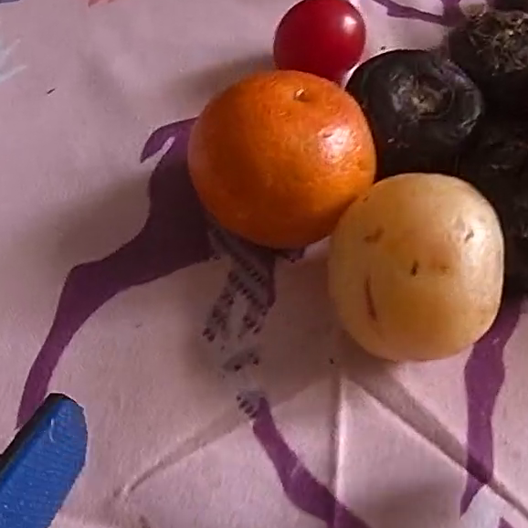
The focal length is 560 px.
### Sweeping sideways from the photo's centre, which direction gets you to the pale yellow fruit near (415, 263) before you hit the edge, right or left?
right

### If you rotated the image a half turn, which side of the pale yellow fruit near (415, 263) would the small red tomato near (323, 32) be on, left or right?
right

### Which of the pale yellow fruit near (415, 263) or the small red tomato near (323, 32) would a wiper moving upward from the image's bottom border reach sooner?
the pale yellow fruit

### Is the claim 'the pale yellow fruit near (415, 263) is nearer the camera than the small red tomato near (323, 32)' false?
no

